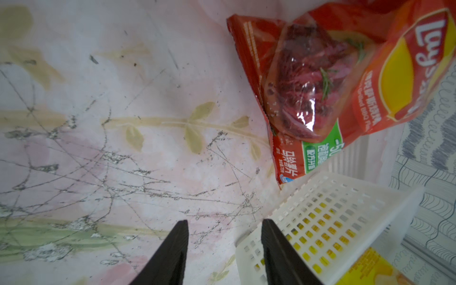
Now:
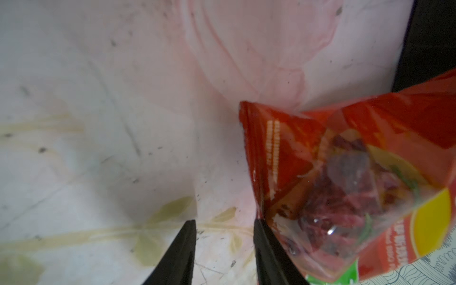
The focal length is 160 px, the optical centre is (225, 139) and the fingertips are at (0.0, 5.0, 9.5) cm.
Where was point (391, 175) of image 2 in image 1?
[343, 44]
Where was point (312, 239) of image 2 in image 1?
[293, 103]
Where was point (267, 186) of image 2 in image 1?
[256, 73]
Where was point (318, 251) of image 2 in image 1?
[299, 112]
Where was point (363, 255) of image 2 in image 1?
[342, 117]
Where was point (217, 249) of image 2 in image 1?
[241, 152]
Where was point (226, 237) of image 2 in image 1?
[246, 143]
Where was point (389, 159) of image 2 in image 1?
[344, 35]
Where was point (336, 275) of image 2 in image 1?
[321, 134]
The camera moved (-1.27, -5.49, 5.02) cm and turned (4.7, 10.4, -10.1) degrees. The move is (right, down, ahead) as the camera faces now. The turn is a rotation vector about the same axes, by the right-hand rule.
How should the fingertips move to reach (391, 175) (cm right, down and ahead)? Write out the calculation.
In image 1: (343, 44)
Lens distortion: small, but non-square pixels can throw off triangulation
Depth ~ 7.6 cm
Right of the camera = (x - centre x) * depth / focal length = (391 - 225) * 7.6 / 160 = 7.9 cm
Down from the camera = (y - centre y) * depth / focal length = (175 - 139) * 7.6 / 160 = 1.7 cm
Offset = (right, down, depth) - fingertips = (7.9, 1.7, 7.6) - (0.0, 5.0, 9.5) = (7.9, -3.3, -1.9) cm
If I closed now, would that point be between the fingertips? no
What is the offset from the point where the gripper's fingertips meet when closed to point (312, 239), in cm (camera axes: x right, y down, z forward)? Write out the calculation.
In image 1: (293, 103)
Lens distortion: small, but non-square pixels can throw off triangulation
Depth ~ 8.0 cm
Right of the camera ~ 4.4 cm
Down from the camera ~ 4.7 cm
Offset = (right, down, depth) - fingertips = (4.4, 4.7, 8.0) - (0.0, 5.0, 9.5) = (4.4, -0.3, -1.5) cm
If I closed now, would that point be between the fingertips? maybe
